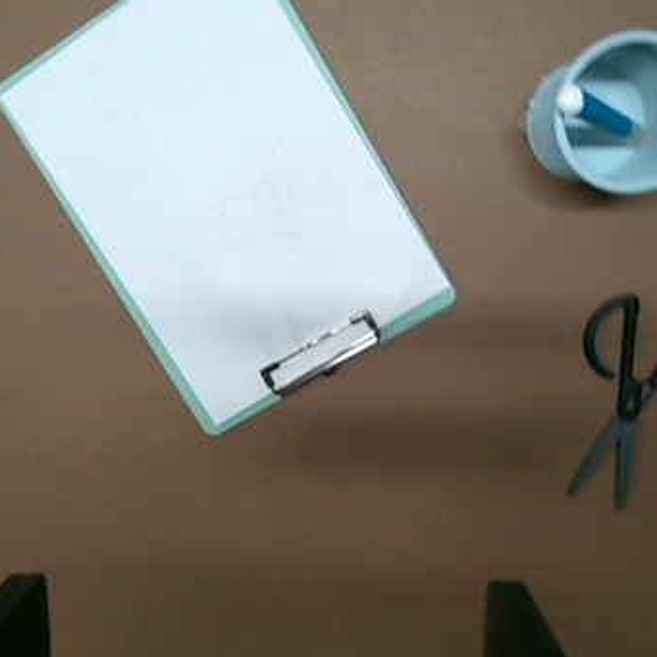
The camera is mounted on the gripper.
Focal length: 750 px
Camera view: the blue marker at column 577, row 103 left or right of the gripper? right
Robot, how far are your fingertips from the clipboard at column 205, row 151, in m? 0.43m
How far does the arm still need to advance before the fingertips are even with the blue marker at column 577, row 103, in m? 0.26m
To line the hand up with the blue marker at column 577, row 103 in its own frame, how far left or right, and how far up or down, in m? 0.15m to the right / 0.15m up
